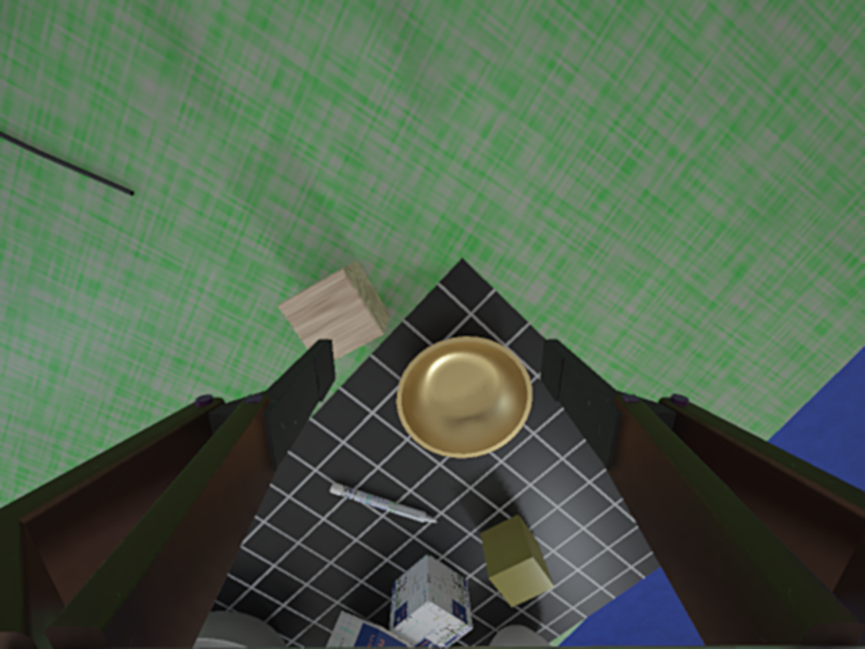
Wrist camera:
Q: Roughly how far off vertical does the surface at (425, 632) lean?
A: 90 degrees.
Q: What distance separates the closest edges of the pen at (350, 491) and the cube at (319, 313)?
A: 4.8 inches.
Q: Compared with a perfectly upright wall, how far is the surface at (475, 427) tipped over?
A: 45 degrees.
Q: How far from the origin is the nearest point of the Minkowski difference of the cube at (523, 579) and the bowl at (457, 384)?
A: 3.6 inches.
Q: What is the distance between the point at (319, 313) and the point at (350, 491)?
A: 6.5 inches.
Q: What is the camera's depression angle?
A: 73 degrees.
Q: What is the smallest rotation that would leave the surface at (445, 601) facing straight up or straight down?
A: 89 degrees.
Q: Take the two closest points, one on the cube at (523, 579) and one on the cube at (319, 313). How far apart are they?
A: 8.3 inches.
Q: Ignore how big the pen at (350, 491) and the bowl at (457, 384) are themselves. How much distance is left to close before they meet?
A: 3.1 inches.
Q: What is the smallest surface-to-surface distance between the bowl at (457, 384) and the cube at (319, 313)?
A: 1.1 inches.
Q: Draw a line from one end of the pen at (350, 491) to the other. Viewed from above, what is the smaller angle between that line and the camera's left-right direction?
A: 24 degrees.
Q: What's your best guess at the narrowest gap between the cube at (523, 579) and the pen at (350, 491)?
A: 1.6 inches.
